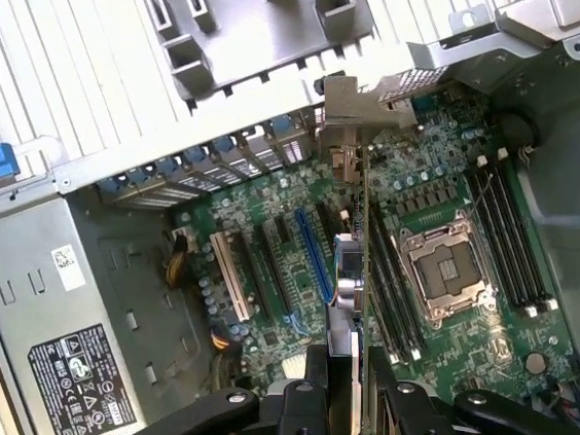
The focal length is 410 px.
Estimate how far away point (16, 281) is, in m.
0.24
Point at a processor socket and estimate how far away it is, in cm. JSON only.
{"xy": [443, 259], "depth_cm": 38.3}
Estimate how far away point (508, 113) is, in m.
0.35
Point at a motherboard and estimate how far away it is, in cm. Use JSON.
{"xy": [450, 233], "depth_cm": 38.2}
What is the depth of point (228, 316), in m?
0.38
